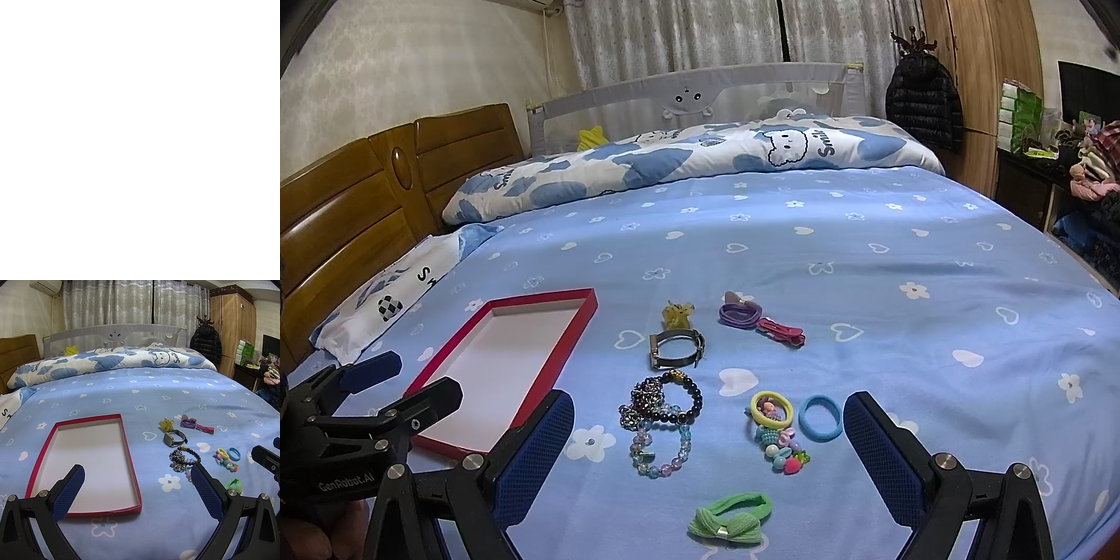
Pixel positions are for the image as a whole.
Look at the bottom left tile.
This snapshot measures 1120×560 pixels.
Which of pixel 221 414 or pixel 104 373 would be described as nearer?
pixel 221 414

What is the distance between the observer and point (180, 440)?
33.0 cm

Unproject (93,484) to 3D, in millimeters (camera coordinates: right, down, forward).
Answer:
(-84, 118, 216)

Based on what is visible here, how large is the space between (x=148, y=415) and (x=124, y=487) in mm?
256

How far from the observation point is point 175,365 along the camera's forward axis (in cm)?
107.7

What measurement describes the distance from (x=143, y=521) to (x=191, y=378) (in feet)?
2.851

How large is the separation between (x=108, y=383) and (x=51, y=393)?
0.333 m

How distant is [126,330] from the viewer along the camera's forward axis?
132.6 cm

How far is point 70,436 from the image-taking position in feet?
1.101

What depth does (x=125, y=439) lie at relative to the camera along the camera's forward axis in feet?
0.999

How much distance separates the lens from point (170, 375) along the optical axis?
82.5cm

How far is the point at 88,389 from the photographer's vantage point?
624mm

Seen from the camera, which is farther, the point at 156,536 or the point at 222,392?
the point at 222,392

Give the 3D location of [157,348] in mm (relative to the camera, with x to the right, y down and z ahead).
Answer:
(174, -702, 1182)

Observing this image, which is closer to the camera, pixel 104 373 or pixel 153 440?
pixel 153 440

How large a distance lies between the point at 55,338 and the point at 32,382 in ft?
2.648

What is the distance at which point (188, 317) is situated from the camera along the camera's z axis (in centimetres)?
181.3
